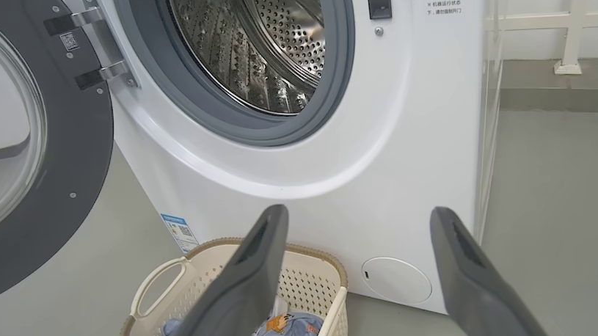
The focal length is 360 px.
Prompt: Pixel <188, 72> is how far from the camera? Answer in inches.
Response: 21.6 in

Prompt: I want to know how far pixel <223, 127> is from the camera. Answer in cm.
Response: 52.7 cm

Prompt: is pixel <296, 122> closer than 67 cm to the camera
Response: Yes

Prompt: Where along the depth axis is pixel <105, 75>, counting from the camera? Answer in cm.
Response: 51.8 cm

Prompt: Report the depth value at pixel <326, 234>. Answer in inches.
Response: 20.8 in

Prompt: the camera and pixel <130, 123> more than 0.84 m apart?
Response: No

